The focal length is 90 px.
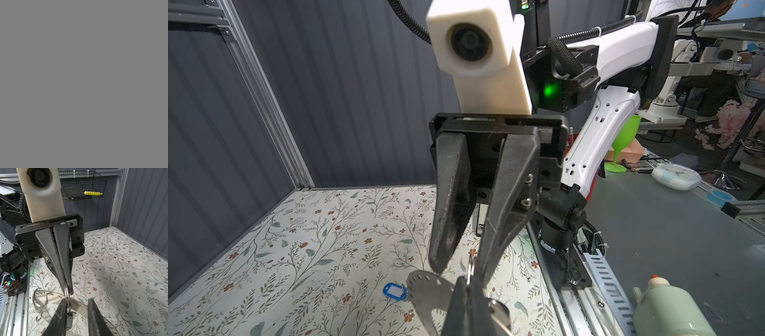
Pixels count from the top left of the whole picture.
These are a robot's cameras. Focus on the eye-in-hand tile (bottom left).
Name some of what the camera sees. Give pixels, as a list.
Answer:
- small wire split ring (67, 293)

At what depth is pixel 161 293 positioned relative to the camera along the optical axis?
40.7cm

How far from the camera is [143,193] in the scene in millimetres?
606

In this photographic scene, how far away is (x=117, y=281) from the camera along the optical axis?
442 mm

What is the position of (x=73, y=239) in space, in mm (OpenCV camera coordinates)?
(-19, -22, 168)

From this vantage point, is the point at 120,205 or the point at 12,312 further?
the point at 120,205

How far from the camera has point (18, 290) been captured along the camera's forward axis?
0.393m

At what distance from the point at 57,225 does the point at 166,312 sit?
461 millimetres

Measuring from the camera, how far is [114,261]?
1.772 feet

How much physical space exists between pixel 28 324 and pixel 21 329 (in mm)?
23

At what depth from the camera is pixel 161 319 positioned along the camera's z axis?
33.8 cm

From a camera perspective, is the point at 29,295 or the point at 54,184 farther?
the point at 29,295

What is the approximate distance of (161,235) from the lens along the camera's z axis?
1.883 ft

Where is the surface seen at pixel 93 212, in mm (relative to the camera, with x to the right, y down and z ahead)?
(77, -303, 765)

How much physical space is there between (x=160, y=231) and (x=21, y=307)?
2.574 feet

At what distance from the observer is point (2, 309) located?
0.342m

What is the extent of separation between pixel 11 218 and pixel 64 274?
0.693ft

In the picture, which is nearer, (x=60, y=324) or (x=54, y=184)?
(x=60, y=324)
